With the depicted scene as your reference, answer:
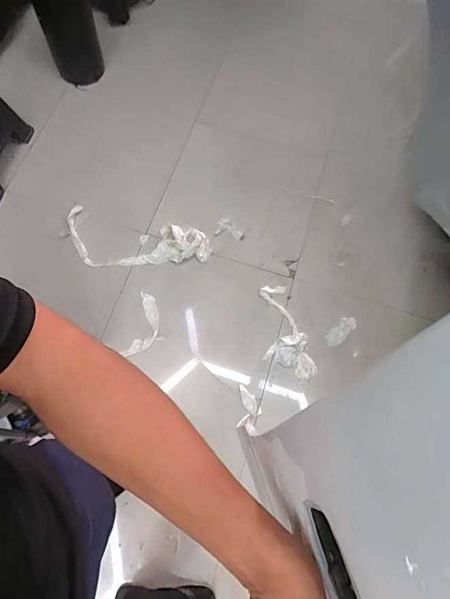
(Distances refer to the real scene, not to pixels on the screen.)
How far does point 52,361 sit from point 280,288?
125.1cm

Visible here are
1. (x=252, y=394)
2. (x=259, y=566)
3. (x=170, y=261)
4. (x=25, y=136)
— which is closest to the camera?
(x=259, y=566)

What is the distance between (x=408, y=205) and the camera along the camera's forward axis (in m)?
1.409

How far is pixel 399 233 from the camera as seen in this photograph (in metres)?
1.474

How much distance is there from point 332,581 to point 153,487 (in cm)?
13.7

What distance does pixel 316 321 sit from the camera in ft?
4.805

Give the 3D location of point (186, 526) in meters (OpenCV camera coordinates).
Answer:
(-0.028, 0.164, 0.283)

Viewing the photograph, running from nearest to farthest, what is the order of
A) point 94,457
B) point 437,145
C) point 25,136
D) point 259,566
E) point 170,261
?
1. point 259,566
2. point 94,457
3. point 437,145
4. point 170,261
5. point 25,136

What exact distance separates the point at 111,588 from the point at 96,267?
1.035 meters

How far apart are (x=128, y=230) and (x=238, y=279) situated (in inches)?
19.39

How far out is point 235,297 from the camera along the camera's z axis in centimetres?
146.9

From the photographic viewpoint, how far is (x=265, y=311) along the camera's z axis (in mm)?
1452

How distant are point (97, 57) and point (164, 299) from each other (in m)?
1.136

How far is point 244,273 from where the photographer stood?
1.511m

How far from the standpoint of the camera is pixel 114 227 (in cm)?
159.5

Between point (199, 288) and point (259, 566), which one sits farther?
point (199, 288)

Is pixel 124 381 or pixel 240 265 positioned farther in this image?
pixel 240 265

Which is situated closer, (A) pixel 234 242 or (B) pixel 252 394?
(B) pixel 252 394

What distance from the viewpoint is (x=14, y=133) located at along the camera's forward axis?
5.495 feet

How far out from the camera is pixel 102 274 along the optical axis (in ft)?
4.943

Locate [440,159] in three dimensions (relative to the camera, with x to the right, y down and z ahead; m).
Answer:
(0.632, -0.409, 1.152)

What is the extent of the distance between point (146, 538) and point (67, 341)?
3.657 feet

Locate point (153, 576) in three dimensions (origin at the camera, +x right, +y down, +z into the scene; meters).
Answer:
(-0.210, 0.813, 1.151)
